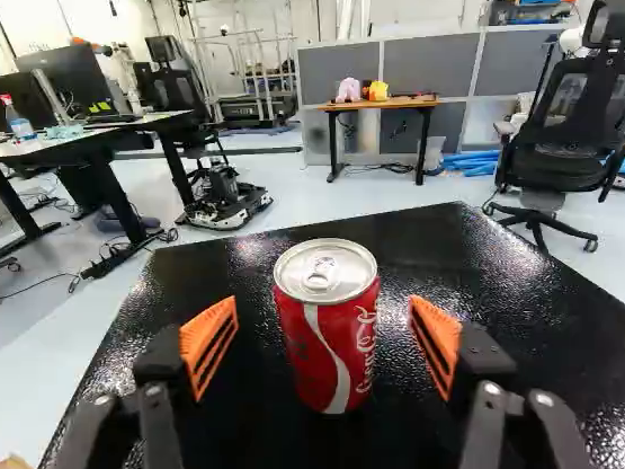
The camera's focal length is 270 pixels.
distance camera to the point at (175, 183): 2191 millimeters
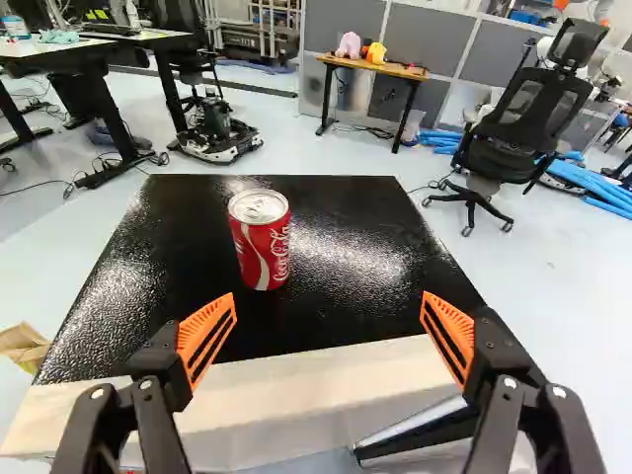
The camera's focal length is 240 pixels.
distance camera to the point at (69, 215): 1404 millimeters
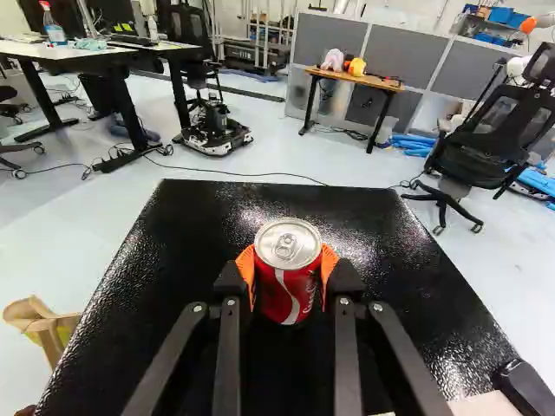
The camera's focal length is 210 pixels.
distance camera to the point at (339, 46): 2325 millimeters
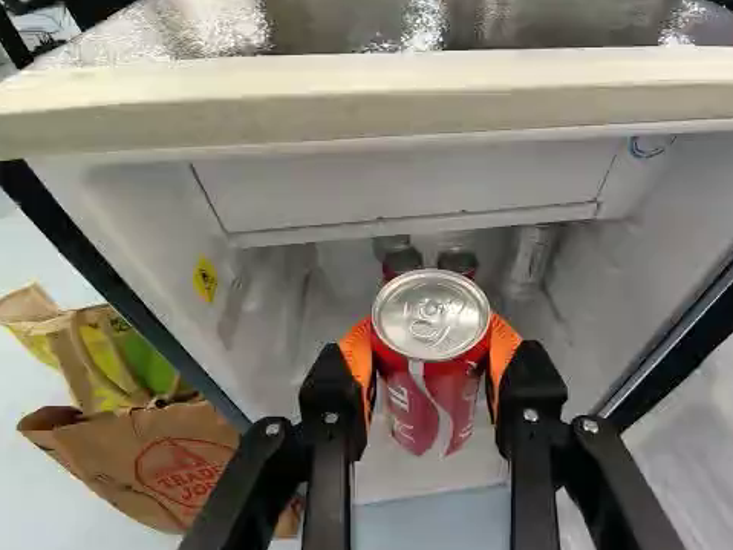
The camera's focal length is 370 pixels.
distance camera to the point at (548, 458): 105 millimeters
